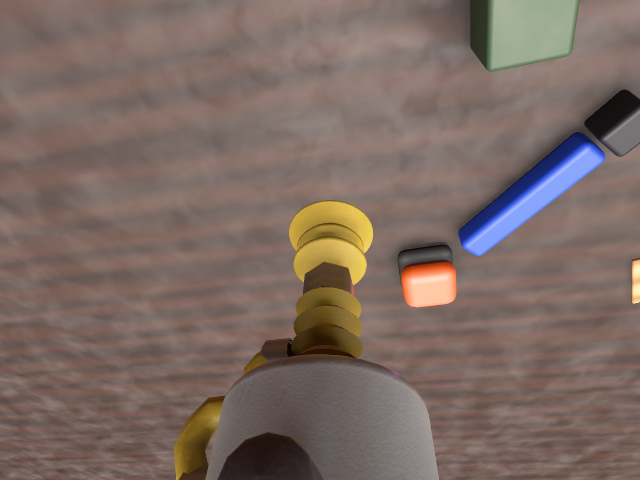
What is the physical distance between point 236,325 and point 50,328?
0.244m

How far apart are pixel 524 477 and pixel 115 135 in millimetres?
880

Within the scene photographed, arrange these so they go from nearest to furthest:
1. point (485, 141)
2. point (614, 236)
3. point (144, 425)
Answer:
point (485, 141) < point (614, 236) < point (144, 425)

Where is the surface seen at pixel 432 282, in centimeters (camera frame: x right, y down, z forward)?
(10.6, 4.0, 39.5)

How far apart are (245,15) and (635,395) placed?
683 mm

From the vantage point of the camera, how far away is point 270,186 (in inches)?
15.08

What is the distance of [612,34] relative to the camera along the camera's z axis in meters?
0.289

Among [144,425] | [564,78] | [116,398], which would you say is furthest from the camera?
[144,425]

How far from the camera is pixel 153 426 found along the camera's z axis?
711mm

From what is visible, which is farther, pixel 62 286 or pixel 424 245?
pixel 62 286

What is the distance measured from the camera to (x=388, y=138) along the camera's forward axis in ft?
1.139

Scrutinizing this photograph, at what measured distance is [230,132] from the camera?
1.147ft

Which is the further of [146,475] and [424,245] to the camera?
[146,475]

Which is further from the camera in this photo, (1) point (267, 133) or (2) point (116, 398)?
(2) point (116, 398)

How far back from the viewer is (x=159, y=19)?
0.969ft

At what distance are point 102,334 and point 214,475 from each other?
1.822ft

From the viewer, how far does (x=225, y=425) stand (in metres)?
0.070

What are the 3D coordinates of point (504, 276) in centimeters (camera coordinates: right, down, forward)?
(19.6, 3.9, 44.5)

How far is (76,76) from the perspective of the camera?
0.324 metres

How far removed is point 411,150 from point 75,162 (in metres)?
0.296

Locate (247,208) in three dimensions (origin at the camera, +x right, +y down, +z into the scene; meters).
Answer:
(-0.069, -0.030, 0.401)

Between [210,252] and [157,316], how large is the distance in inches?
5.44

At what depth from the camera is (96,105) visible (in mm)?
339
